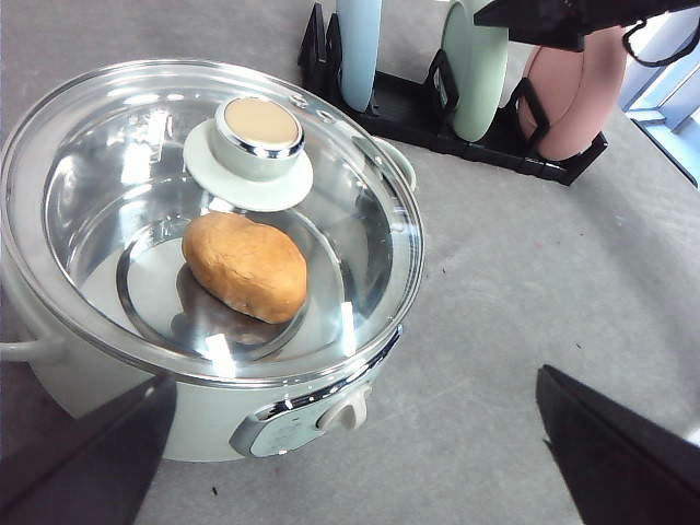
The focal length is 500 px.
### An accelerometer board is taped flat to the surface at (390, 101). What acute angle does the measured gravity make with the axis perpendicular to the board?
1 deg

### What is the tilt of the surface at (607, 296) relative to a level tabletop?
0 deg

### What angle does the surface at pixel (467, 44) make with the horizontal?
67 deg

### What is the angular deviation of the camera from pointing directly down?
42 deg

